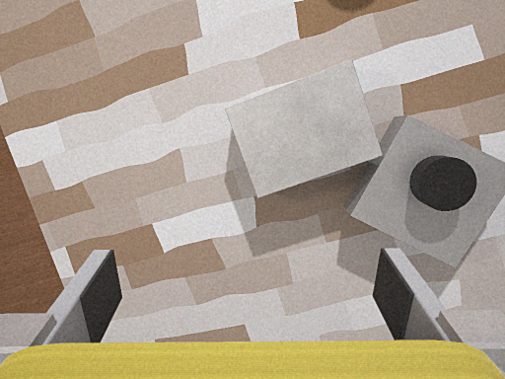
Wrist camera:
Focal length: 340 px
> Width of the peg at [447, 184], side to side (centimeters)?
5.4
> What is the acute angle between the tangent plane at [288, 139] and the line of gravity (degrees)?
90
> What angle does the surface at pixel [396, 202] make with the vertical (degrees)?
90
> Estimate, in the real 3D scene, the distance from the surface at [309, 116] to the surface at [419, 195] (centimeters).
13.6
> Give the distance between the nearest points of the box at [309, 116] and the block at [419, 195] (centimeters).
0.4
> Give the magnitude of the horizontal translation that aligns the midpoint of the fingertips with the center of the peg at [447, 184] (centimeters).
16.9
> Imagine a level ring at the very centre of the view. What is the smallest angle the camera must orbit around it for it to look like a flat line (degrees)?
78
